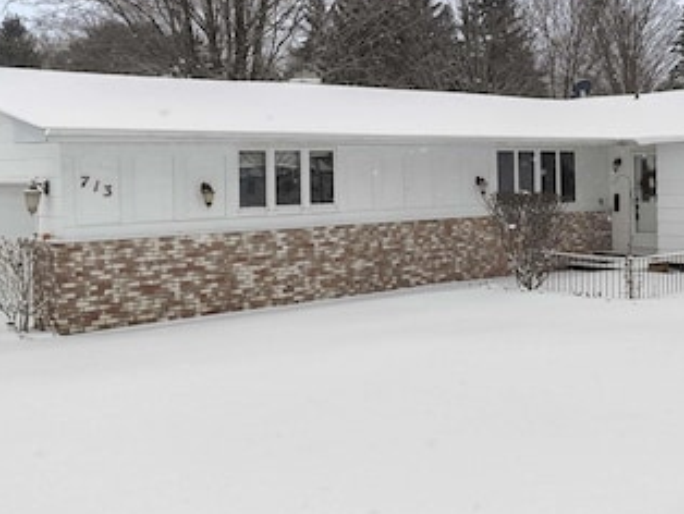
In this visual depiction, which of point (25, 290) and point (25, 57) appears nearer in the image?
point (25, 290)

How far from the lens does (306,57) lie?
1015 inches

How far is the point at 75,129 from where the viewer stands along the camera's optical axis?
1093cm

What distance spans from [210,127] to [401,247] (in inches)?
158

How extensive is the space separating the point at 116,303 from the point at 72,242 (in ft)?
3.17

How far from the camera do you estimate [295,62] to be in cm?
2602

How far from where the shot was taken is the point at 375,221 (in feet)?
47.6

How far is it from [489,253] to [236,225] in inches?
198

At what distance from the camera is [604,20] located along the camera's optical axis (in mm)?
35588

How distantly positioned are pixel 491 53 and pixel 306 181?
18609 mm

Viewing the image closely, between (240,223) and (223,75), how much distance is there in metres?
12.4

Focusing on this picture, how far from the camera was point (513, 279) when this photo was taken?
52.1 feet

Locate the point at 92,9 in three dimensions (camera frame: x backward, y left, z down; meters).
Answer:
(-24.20, 6.59, -6.61)

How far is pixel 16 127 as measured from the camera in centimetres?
1158

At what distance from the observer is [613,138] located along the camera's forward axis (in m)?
16.6

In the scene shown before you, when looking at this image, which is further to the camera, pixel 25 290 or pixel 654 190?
pixel 654 190

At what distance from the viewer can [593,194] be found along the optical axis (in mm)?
17850

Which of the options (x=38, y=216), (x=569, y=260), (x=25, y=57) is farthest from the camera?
(x=25, y=57)

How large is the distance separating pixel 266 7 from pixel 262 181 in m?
12.6

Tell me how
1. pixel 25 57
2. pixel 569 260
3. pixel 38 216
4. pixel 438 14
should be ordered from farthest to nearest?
pixel 25 57 > pixel 438 14 > pixel 569 260 > pixel 38 216

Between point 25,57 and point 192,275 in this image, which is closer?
point 192,275

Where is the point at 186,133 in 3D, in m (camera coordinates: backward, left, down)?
(-11.90, 2.02, -1.63)

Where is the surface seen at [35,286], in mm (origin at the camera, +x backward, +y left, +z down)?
(-11681, 3752, 334)
